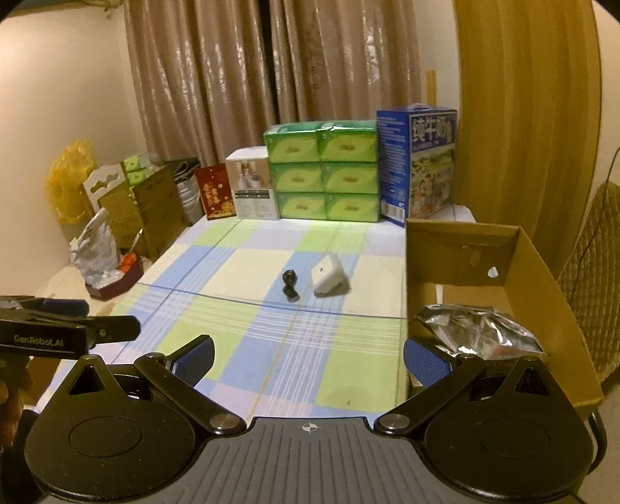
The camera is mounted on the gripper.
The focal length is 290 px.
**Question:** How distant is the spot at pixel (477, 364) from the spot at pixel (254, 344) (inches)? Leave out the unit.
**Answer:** 15.7

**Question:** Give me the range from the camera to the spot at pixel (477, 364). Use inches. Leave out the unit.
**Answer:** 3.0

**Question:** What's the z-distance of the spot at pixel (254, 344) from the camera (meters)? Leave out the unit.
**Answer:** 0.440

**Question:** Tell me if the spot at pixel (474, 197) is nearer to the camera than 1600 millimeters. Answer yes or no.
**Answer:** yes

